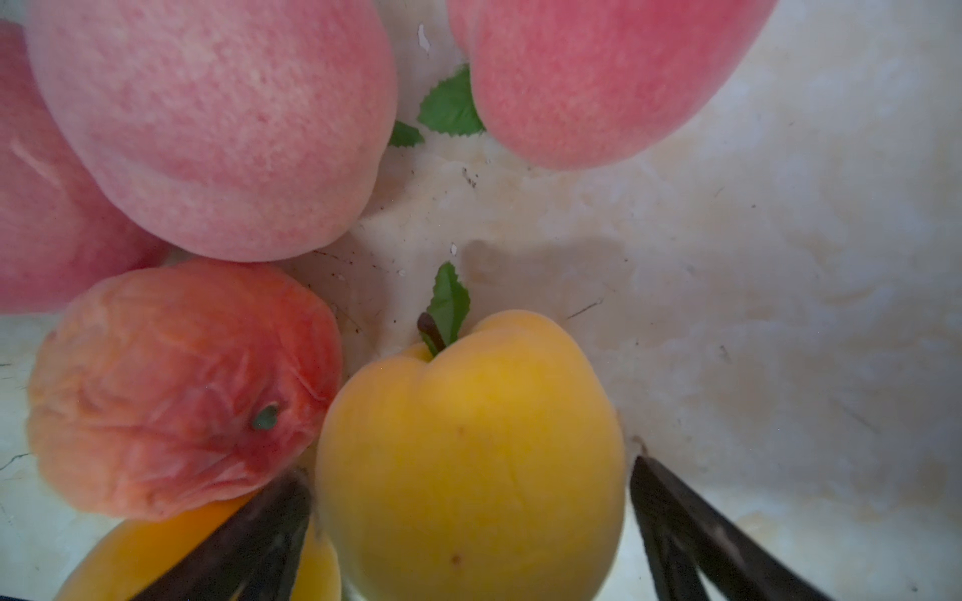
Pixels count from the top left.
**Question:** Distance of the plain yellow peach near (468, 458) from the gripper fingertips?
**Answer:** The plain yellow peach near (468, 458) is 0.029 metres away.

